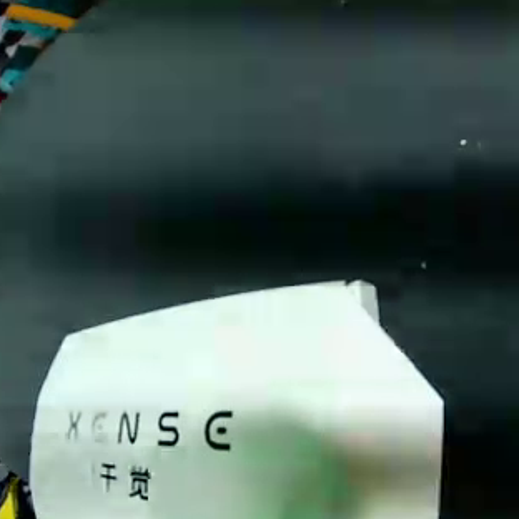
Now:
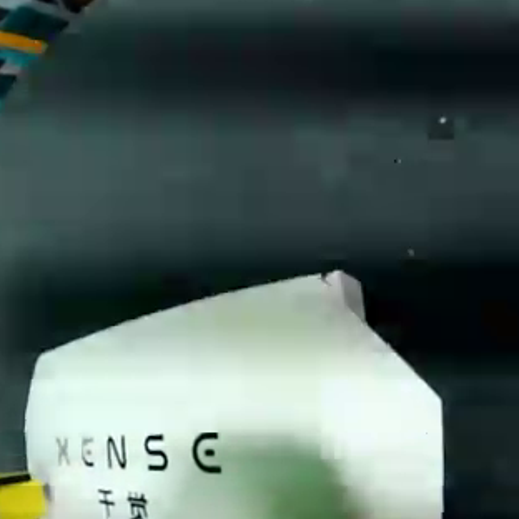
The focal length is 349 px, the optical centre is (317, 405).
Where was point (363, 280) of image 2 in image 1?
[378, 286]
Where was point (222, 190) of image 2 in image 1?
[247, 188]
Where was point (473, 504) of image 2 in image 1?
[464, 497]
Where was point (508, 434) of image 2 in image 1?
[500, 436]
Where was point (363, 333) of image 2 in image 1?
[376, 335]
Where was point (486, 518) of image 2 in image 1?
[476, 510]
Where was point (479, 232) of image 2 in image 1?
[489, 248]
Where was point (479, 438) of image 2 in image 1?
[474, 437]
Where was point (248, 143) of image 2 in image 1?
[274, 144]
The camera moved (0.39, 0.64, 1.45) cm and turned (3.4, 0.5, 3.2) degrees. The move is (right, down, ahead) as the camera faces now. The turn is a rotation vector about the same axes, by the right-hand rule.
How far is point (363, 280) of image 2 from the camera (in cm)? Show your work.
Same point in image 1: (378, 286)
Lens distortion: too large to triangulate
Depth by eye ≈ 14.3 cm
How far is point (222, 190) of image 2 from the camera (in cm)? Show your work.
Same point in image 1: (247, 188)
Lens distortion: too large to triangulate
Depth by eye ≈ 15.0 cm
